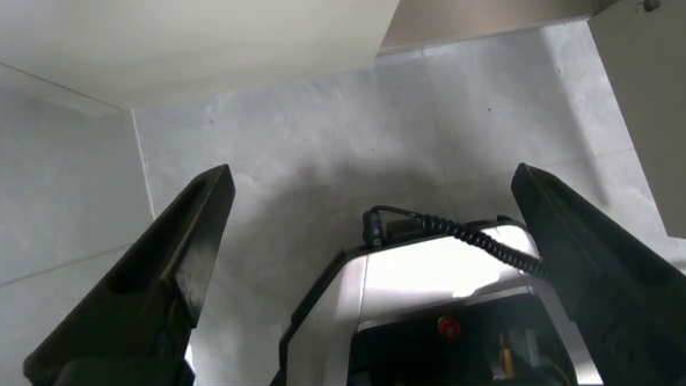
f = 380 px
Query: How far into the scene is the surface at column 87, row 143, counting from the camera, in millimeters?
Result: 521
Query: checking depth order, the surface at column 74, row 217 or the surface at column 605, row 78 nearer the camera?
Result: surface at column 74, row 217
Query: Need the closer of the surface at column 155, row 41 and the surface at column 576, row 176 to the camera.
Result: surface at column 155, row 41
